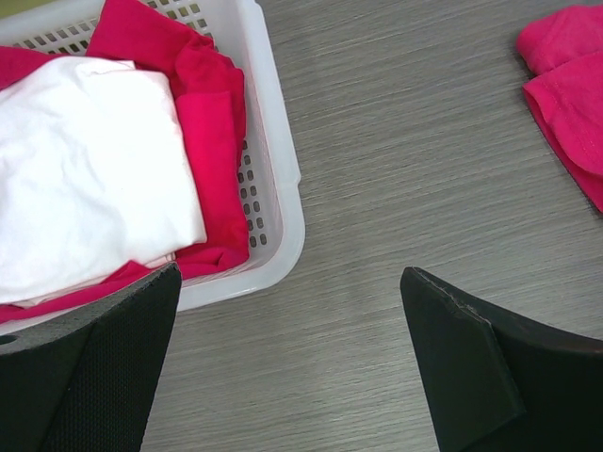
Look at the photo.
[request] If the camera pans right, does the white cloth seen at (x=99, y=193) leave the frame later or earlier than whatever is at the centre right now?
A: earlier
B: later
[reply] A
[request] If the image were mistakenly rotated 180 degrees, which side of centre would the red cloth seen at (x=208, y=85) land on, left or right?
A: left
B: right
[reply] B
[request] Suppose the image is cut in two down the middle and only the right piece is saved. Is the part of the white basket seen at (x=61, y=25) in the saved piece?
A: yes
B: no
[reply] B
